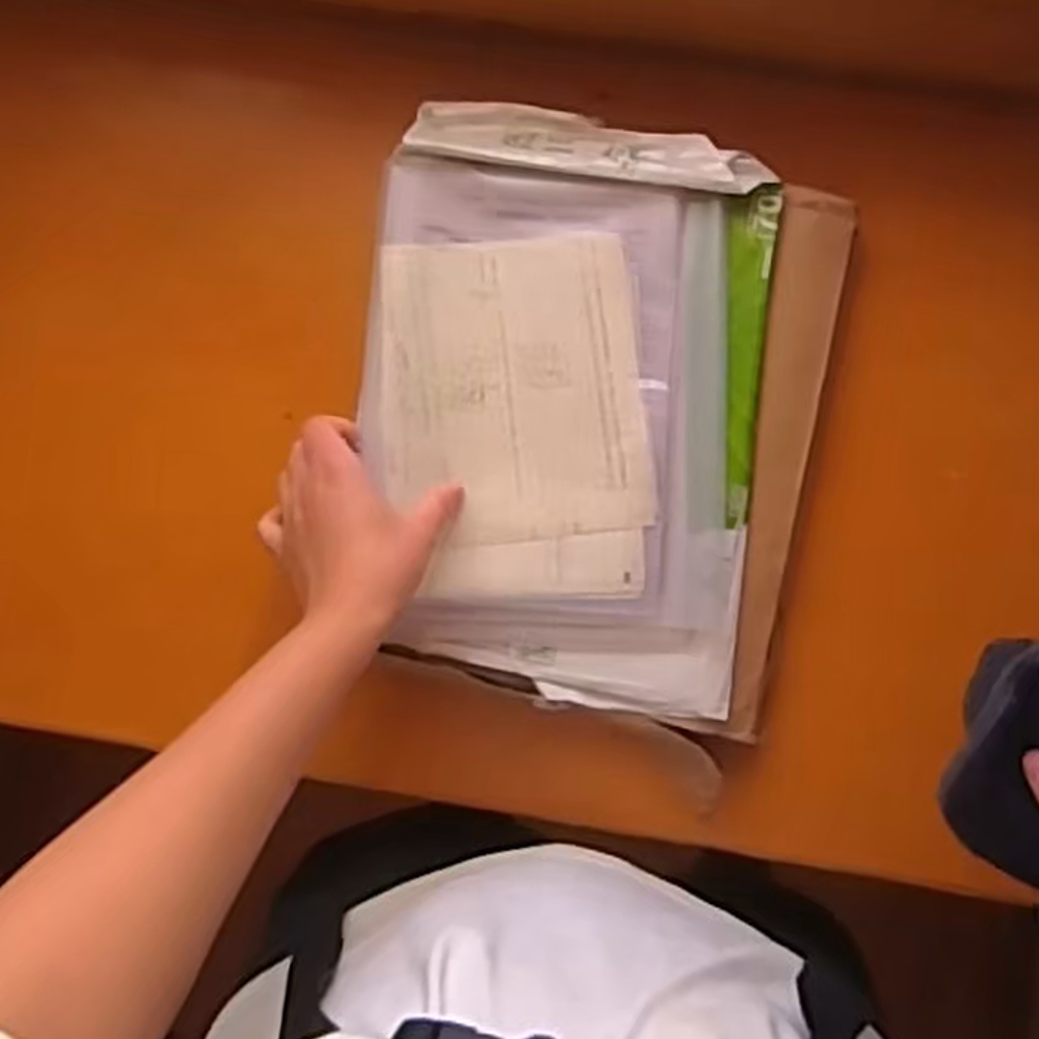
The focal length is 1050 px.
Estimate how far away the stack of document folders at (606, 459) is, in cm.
63.1
